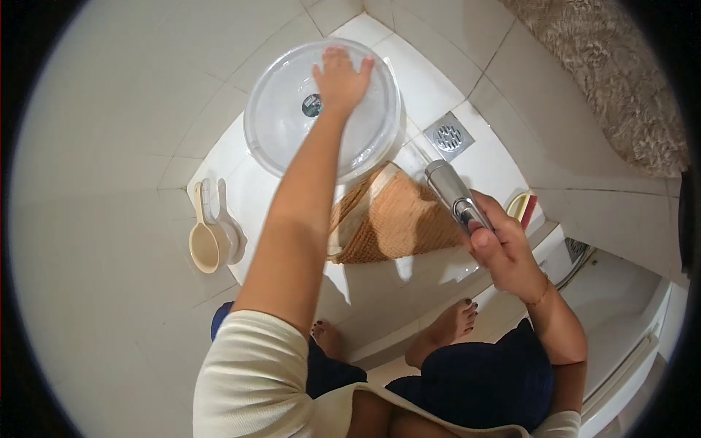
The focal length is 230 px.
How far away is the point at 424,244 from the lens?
52.5 centimetres

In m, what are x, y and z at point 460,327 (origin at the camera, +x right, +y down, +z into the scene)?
(0.263, 0.256, 0.458)

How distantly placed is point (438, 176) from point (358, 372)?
0.447 meters

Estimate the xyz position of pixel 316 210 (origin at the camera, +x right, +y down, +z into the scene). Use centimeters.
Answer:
(-4.1, -1.3, 25.2)

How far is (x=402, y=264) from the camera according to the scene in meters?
0.573

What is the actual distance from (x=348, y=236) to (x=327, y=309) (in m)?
0.259

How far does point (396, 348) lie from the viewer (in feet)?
1.746

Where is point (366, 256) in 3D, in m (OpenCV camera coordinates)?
(0.034, 0.084, 0.539)

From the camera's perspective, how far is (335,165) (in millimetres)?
292

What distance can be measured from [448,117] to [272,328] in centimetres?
58.8

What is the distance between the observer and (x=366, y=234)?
1.685 feet

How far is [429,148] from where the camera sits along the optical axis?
1.727 ft

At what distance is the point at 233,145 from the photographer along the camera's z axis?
24.94 inches

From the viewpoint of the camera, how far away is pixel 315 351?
0.423 metres

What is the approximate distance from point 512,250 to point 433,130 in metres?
0.449

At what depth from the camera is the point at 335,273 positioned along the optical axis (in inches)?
24.08
